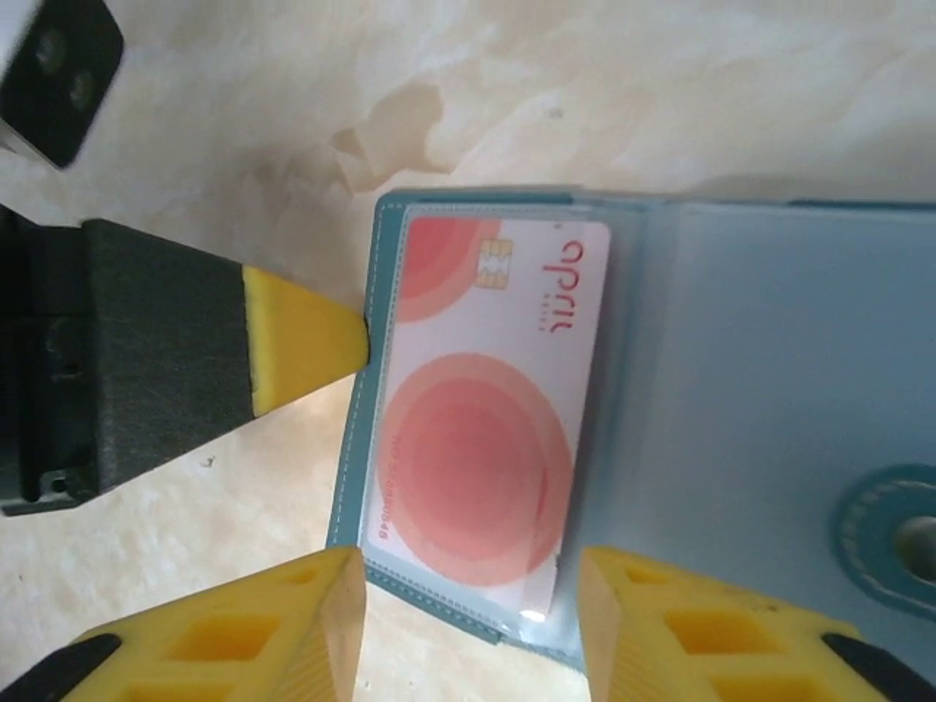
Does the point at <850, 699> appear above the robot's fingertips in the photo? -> no
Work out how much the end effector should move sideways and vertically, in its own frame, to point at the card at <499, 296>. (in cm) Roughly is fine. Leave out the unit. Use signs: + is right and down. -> 1, -3
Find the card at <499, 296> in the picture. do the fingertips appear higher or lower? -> lower
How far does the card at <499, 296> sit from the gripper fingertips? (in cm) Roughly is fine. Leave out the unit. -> 6
